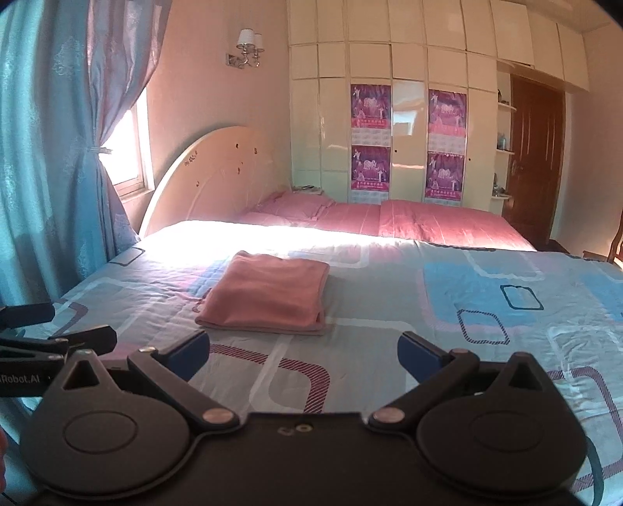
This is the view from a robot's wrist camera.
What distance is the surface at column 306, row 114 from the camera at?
approx. 2.68 m
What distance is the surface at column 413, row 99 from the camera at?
approx. 2.36 m
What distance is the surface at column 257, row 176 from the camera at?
approx. 2.07 m
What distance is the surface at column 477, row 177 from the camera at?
approx. 2.56 m
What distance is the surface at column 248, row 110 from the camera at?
approx. 1.91 m
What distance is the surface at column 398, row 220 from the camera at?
approx. 1.79 m
